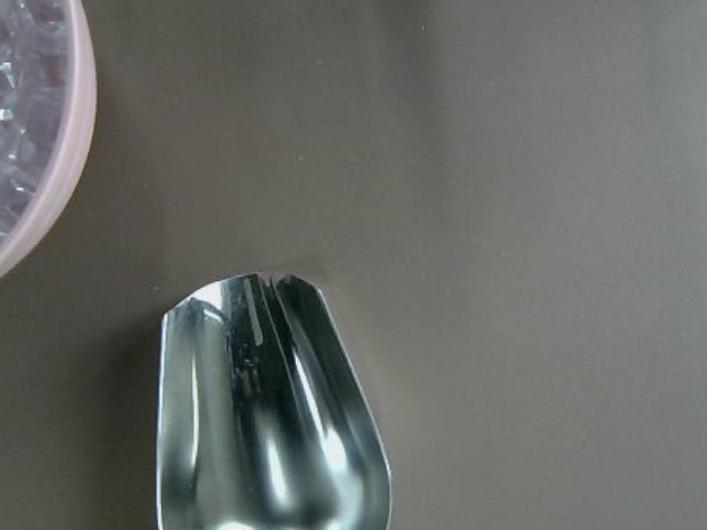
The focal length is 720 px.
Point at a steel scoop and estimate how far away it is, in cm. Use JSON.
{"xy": [269, 452], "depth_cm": 31.7}
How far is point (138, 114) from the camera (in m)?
0.329
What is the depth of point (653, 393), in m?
0.358
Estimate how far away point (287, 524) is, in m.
0.318
